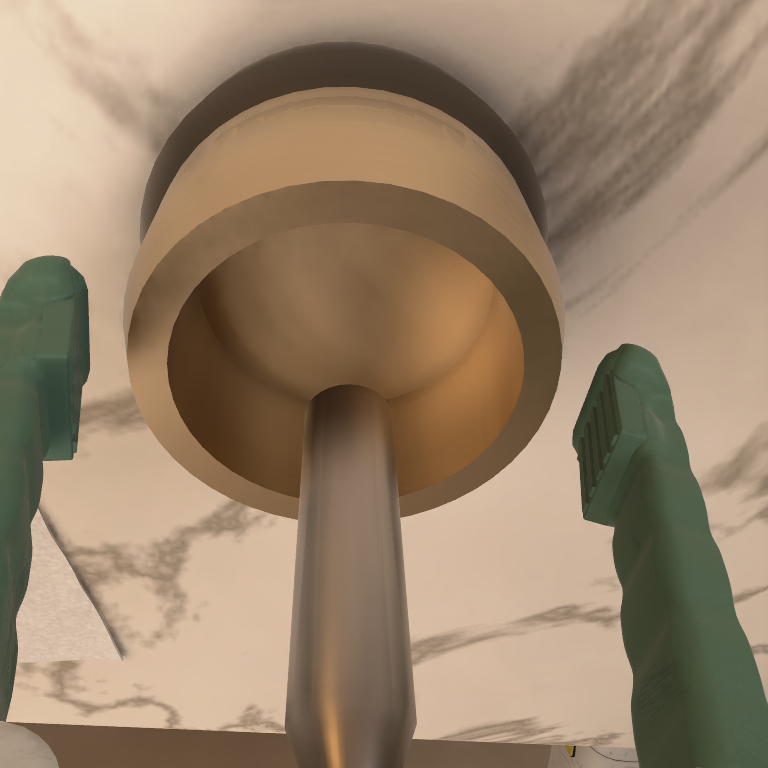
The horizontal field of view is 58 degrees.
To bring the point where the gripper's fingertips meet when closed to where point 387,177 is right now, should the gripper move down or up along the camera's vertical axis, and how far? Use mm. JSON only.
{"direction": "up", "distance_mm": 34}

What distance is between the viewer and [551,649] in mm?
396

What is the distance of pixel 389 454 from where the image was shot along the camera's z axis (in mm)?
143

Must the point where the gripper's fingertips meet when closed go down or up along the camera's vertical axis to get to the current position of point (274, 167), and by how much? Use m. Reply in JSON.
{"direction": "up", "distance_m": 0.037}

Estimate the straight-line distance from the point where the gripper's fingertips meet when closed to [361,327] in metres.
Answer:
0.04

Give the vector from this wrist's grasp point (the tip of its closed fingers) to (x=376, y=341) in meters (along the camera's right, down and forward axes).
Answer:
(0.007, -0.006, 0.037)

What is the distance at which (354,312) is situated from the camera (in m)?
0.21

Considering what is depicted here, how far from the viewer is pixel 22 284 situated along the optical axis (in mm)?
146

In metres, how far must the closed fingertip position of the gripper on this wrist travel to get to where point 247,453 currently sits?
0.04

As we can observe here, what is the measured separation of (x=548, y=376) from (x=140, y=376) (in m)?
0.10

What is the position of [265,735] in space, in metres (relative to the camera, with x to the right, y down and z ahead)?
(-0.309, 0.917, 1.802)

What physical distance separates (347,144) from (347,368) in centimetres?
8.9

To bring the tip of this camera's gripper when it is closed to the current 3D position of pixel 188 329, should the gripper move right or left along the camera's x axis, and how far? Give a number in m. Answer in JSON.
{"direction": "left", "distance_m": 0.044}

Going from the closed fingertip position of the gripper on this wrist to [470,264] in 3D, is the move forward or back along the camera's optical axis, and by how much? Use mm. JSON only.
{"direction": "forward", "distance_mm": 21}

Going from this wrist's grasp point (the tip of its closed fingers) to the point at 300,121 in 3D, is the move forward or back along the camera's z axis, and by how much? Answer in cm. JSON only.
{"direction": "back", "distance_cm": 2.4}

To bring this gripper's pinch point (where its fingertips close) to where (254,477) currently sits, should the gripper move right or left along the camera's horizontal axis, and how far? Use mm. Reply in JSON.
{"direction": "left", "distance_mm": 27}

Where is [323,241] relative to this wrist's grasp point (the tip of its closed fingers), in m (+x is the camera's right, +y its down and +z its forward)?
(-0.008, -0.033, 0.015)

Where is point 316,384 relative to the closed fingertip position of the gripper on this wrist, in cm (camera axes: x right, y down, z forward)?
(-1.3, 0.7, 4.7)

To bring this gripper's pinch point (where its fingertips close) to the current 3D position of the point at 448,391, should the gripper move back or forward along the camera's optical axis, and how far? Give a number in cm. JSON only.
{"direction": "forward", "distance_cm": 3.8}

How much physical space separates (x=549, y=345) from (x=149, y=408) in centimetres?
9.8
